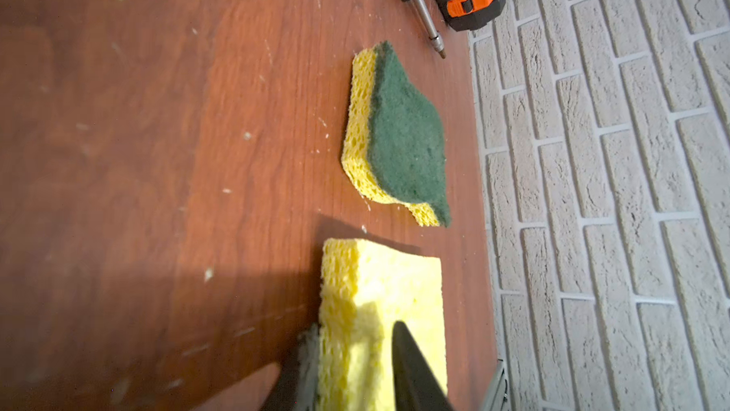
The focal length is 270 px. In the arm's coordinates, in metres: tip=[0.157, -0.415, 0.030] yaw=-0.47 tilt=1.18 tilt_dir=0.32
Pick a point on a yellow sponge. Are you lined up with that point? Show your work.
Yellow sponge: at (386, 284)
Where the gripper would land if lowered vertically: (357, 331)
Offset right in the picture ≈ 0.005 m
Offset up in the picture ≈ 0.014 m
Picture right, in the arm's axes = (cos(yaw), sin(yaw)) = (cos(-0.47), sin(-0.47)) = (0.892, -0.453)
Picture up, in the arm's axes = (-sin(yaw), cos(yaw)) = (0.453, 0.892)
Move = offset right · picture right + offset up · picture up = 0.005 · (0.892, -0.453) + 0.014 · (0.453, 0.892) = (0.011, 0.010) m
Goal = tip + move = (0.157, -0.415) + (0.011, 0.010) = (0.168, -0.405) m
Distance to move = √(0.011² + 0.010²) = 0.015 m
Lined up (within 0.02 m)? 0.015 < 0.02, so yes
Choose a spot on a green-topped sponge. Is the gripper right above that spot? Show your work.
Green-topped sponge: at (404, 136)
Where the gripper would land if lowered vertically: (357, 331)
Offset right in the picture ≈ 0.038 m
Offset up in the picture ≈ 0.080 m
Picture right, in the arm's axes = (cos(yaw), sin(yaw)) = (cos(-0.47), sin(-0.47)) = (0.892, -0.453)
Picture up, in the arm's axes = (-sin(yaw), cos(yaw)) = (0.453, 0.892)
Move = offset right · picture right + offset up · picture up = 0.038 · (0.892, -0.453) + 0.080 · (0.453, 0.892) = (0.070, 0.054) m
Goal = tip + move = (0.157, -0.415) + (0.070, 0.054) = (0.227, -0.361) m
Distance to move = √(0.070² + 0.054²) = 0.088 m
Lined up (within 0.02 m)? 0.088 ≥ 0.02, so no
